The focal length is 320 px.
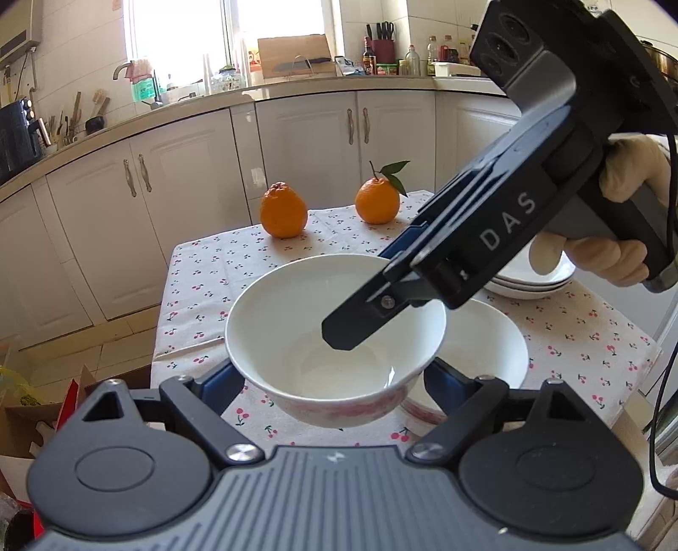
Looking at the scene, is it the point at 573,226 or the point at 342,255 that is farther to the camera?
the point at 342,255

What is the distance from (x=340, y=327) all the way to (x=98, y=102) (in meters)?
1.68

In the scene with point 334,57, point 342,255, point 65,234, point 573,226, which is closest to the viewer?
point 573,226

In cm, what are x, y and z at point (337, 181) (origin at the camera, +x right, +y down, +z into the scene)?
(0.8, -41.3, 121.9)

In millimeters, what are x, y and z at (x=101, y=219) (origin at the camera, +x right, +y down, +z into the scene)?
(-870, -242, 919)

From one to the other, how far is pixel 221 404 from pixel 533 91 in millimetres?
205

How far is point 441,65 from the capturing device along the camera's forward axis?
1.10 m

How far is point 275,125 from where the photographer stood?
101.5 cm

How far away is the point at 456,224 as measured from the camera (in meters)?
0.09

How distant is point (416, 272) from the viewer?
9.0cm

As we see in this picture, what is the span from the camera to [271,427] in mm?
246

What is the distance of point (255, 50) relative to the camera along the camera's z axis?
1192mm

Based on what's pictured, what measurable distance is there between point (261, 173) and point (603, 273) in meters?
1.13

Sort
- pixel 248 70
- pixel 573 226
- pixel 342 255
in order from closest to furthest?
1. pixel 573 226
2. pixel 342 255
3. pixel 248 70

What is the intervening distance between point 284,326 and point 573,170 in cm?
16.1

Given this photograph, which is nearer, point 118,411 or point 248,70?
point 118,411

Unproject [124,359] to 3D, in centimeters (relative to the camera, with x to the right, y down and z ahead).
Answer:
(-88.4, 31.0, 108.1)

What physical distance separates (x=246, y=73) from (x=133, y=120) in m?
0.68

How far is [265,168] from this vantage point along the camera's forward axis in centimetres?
108.6

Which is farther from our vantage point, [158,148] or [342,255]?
[158,148]

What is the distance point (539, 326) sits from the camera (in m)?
0.31

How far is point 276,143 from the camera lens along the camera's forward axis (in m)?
1.05

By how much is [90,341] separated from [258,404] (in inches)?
53.43
